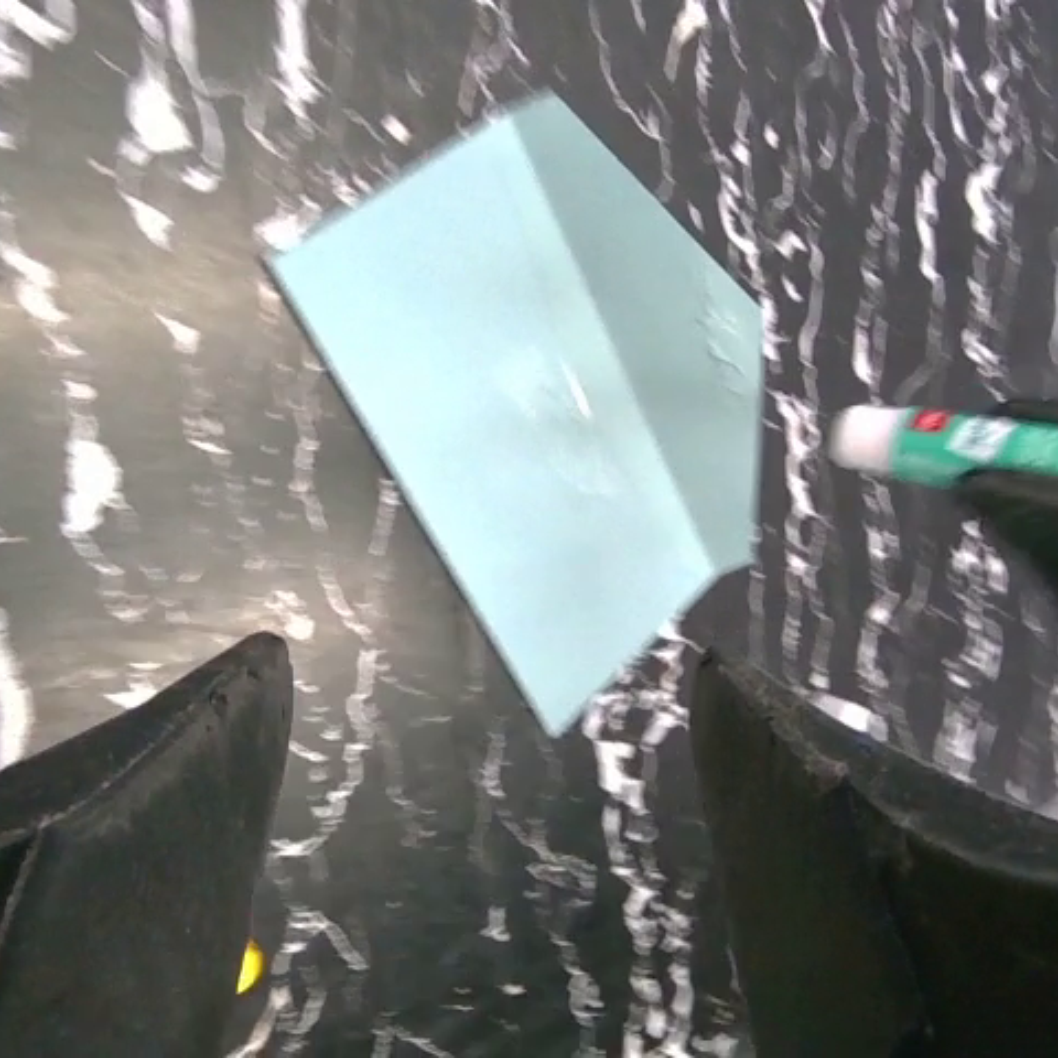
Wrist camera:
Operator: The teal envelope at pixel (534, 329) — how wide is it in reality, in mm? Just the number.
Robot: 154
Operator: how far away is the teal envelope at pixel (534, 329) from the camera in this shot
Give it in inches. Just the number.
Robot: 14.3
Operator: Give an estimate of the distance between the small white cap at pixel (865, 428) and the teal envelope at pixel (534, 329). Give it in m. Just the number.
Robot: 0.145
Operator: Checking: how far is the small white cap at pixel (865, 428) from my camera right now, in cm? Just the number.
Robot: 25.9
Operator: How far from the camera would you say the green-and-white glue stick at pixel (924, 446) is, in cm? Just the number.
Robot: 24.8
